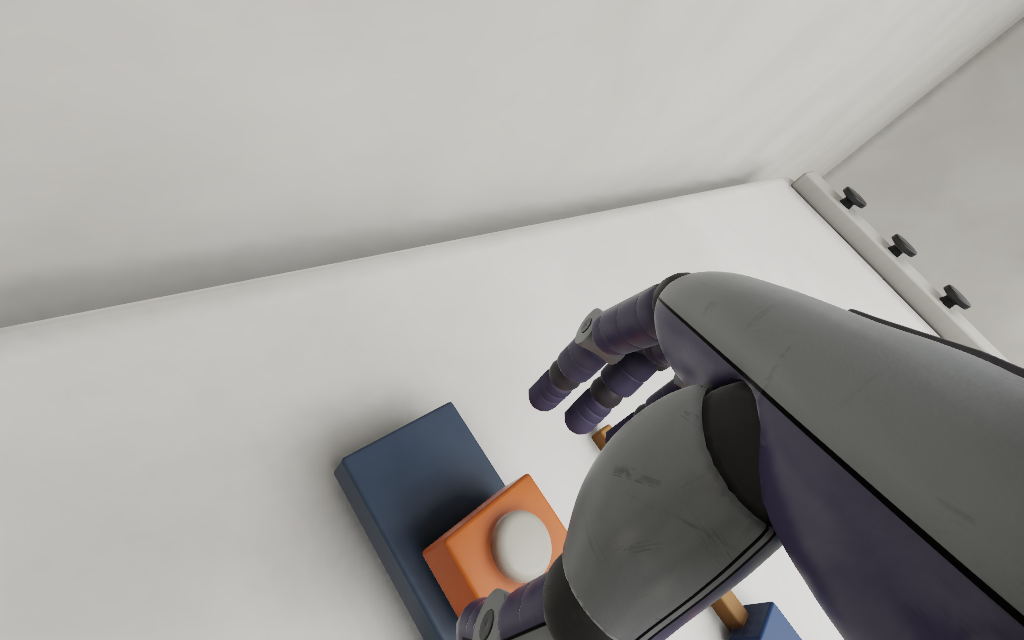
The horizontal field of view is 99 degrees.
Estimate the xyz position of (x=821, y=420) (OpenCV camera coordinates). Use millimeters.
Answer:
(42, 14, 59)

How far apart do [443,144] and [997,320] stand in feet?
10.953

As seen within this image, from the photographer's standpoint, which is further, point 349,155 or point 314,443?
point 349,155

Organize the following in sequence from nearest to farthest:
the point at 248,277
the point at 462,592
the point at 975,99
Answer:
the point at 462,592, the point at 248,277, the point at 975,99

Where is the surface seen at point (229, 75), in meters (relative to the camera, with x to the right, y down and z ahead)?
(-0.151, -0.131, 0.235)

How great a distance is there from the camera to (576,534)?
0.296ft

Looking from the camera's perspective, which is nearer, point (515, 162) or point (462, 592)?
point (462, 592)

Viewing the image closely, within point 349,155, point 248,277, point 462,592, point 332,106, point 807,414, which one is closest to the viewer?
point 807,414

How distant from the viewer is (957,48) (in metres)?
1.661

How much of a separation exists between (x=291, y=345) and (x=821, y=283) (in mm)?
953

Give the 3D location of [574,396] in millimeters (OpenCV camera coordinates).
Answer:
(51, 62, 358)

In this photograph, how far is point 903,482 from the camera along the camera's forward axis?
0.048 metres

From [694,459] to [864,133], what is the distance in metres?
2.828

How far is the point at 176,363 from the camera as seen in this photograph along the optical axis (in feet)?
0.751

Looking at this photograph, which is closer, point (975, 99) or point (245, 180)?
point (245, 180)

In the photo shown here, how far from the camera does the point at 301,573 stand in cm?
20.6

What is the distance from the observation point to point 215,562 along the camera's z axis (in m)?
0.193

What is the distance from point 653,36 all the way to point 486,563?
1.579 feet

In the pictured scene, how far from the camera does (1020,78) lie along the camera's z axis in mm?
2101

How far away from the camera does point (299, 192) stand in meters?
0.331

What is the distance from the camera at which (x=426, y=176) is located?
15.97 inches

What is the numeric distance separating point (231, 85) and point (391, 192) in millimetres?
162

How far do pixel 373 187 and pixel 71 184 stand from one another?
18.7cm
